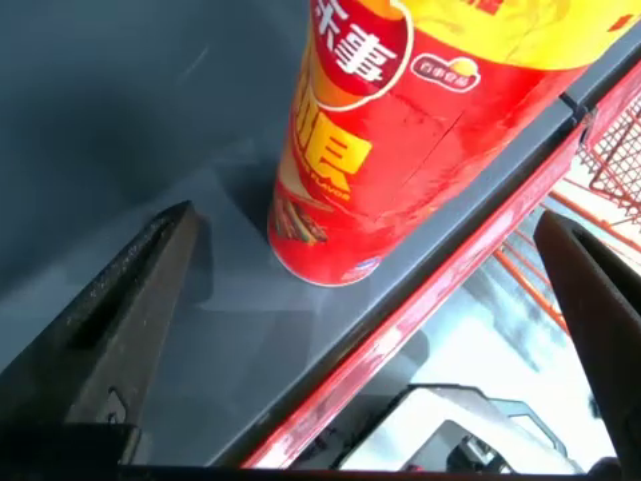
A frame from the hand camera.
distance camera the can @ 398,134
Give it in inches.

Roughly 4.4 in.

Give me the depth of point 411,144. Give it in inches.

Roughly 4.4 in from the viewpoint.

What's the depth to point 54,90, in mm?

247 mm, roughly.

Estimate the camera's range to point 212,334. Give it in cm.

Maybe 21.7 cm.

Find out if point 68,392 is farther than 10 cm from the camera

No

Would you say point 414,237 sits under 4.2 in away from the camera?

No

